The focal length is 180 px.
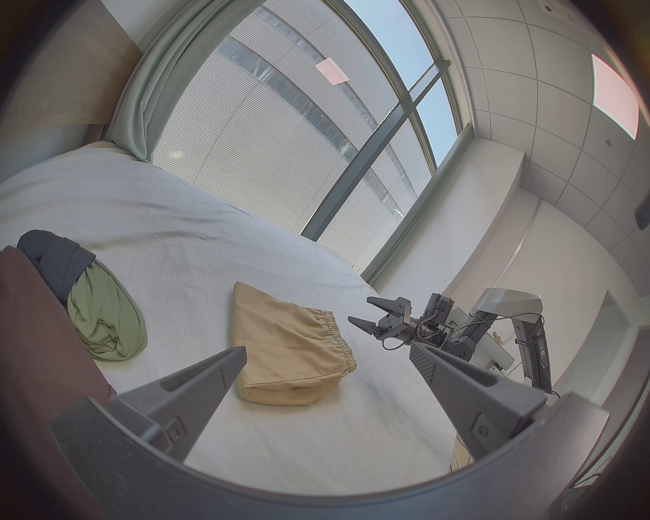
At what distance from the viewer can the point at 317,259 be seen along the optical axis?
1.075m

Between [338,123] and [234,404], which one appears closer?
[234,404]

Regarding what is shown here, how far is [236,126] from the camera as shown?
0.842 m

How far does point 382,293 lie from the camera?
2.084 meters

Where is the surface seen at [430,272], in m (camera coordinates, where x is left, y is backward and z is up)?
(-1.213, -1.818, -0.129)

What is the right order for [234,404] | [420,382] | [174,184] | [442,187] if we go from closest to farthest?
[234,404], [420,382], [174,184], [442,187]

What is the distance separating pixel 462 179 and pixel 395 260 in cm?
141.0

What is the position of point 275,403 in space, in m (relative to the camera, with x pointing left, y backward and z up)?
(0.072, -0.208, -0.209)

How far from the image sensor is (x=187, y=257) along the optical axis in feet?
1.145

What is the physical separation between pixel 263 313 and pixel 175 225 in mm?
372

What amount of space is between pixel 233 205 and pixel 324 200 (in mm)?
824

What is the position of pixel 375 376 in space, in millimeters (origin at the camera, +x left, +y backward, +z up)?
(-141, -419, -321)

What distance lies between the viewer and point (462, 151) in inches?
69.72

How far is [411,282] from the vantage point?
1921 mm

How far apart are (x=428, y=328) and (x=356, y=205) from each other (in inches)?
58.26

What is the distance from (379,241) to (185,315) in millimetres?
2128

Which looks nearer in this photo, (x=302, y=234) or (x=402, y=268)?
(x=302, y=234)

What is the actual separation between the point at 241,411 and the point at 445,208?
2.450 metres

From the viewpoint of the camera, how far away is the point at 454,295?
2.115m

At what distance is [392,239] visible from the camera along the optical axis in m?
2.005

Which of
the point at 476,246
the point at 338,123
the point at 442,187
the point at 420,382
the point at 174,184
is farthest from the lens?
the point at 442,187

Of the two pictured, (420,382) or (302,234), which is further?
(302,234)

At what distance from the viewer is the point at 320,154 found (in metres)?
1.251
